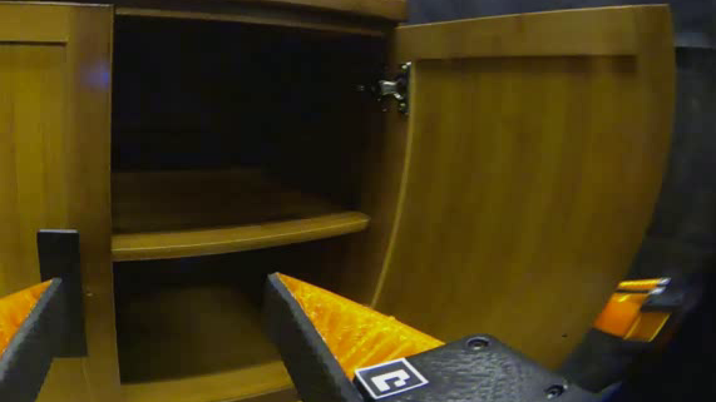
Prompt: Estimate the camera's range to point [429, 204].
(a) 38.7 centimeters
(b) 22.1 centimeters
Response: (a)

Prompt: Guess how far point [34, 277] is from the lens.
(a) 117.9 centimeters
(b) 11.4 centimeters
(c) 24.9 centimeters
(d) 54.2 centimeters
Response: (c)

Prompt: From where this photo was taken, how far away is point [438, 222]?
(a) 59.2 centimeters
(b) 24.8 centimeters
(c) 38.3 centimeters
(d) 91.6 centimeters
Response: (c)

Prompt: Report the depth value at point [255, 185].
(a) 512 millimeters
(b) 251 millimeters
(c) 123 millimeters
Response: (a)

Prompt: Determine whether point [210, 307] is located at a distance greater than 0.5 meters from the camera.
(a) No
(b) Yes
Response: (b)

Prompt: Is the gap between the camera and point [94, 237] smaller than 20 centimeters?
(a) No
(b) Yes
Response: (a)

